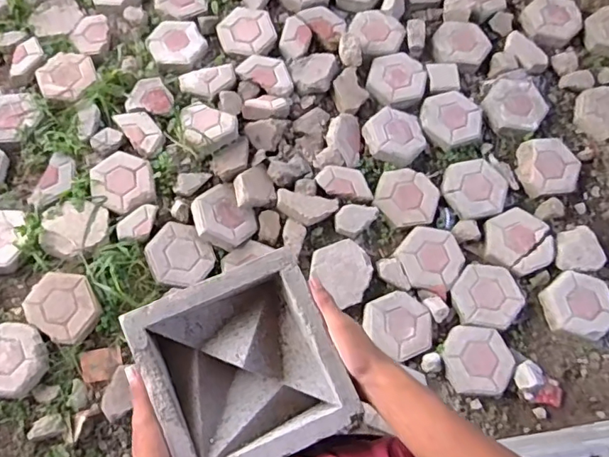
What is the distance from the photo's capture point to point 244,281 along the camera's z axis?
21.69 inches

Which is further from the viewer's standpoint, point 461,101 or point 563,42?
point 563,42

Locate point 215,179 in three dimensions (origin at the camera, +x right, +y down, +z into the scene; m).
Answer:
(-0.301, -0.160, 1.677)

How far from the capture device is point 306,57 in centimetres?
192.4

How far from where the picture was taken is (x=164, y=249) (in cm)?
154.3

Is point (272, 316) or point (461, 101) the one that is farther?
point (461, 101)

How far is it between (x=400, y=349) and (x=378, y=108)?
843 mm

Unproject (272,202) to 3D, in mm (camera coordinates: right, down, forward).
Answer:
(-112, -81, 1677)

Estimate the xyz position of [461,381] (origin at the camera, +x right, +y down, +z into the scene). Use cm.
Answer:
(46.0, 46.3, 160.5)

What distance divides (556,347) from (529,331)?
9.0 centimetres

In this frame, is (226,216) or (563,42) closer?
(226,216)

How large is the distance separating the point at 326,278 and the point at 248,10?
3.384ft

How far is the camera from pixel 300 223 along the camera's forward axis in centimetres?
167.0

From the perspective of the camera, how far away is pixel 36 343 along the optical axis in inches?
52.38

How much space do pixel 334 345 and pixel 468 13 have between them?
1.87 meters

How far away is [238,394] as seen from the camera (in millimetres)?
566

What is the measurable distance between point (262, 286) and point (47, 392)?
1039mm

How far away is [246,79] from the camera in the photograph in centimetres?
182.3

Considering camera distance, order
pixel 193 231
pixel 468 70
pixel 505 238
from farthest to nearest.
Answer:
pixel 468 70 > pixel 505 238 > pixel 193 231

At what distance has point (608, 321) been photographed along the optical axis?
5.793ft

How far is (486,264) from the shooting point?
1.76 m

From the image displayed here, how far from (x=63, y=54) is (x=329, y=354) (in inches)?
65.41

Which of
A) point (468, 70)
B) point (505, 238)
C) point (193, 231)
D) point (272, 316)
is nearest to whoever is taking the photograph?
point (272, 316)
